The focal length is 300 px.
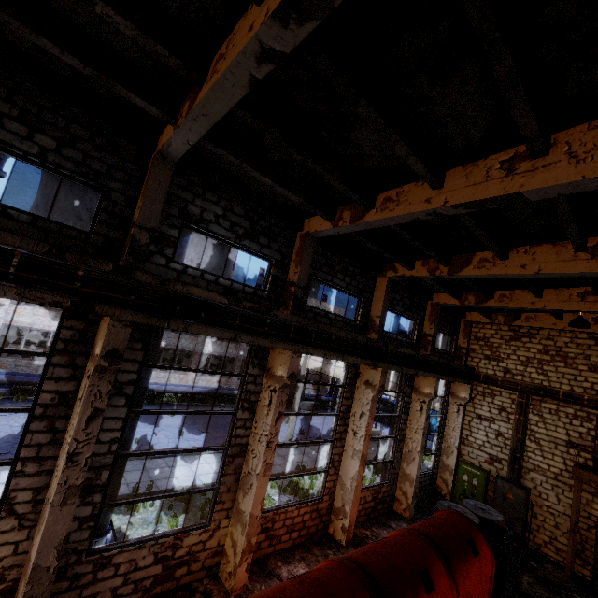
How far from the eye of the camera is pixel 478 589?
8734 mm

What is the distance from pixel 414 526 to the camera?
923 cm

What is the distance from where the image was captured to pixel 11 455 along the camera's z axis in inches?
489

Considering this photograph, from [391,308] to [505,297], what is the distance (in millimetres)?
4762

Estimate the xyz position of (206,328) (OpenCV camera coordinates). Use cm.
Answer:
(-212, 67, 682)

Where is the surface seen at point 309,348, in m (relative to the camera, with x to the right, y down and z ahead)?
(0.32, 1.49, 8.88)

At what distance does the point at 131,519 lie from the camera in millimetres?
10305

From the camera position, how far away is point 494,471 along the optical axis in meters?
15.3

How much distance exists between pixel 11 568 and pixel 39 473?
1723 millimetres

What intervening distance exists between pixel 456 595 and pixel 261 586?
202 inches

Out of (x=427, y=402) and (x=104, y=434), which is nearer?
(x=104, y=434)

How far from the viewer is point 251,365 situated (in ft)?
28.8

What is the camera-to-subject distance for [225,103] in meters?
4.59

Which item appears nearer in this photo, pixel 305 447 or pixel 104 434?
pixel 104 434

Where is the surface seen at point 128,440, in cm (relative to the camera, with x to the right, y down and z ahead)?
(-438, 364, 768)

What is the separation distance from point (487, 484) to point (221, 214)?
18.0m

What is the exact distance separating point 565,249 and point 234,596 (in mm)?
12676

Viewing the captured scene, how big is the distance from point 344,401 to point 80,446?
8367 millimetres

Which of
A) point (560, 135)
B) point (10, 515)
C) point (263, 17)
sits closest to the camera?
point (263, 17)

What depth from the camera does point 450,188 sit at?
6.06m

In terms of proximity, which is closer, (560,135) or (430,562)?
(560,135)

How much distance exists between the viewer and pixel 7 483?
5547mm

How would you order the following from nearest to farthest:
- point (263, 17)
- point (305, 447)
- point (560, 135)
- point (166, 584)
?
1. point (263, 17)
2. point (560, 135)
3. point (166, 584)
4. point (305, 447)
